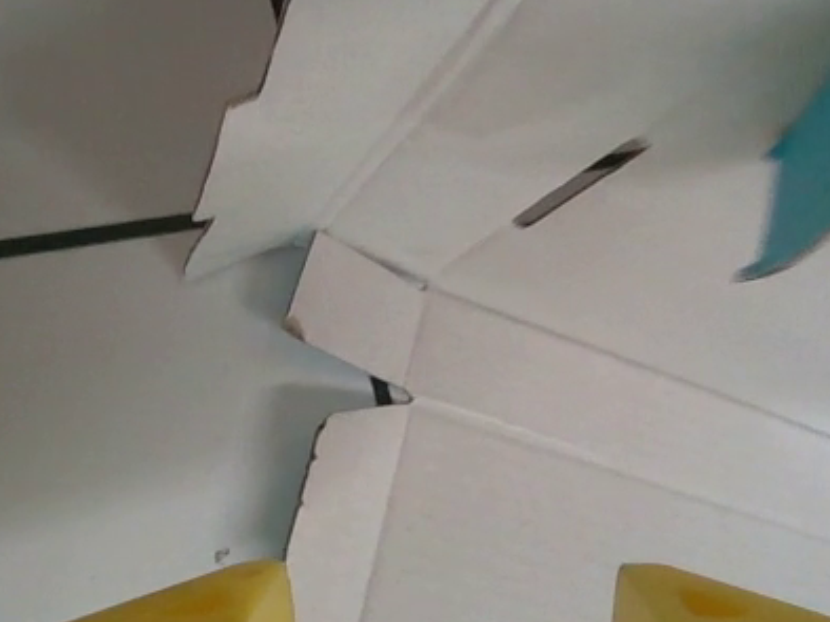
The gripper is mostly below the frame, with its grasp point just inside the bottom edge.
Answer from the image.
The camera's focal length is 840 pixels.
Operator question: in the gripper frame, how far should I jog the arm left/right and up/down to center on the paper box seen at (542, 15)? 0.4 inches to the right and 2.3 inches up
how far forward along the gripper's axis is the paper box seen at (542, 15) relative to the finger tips 1.4 inches
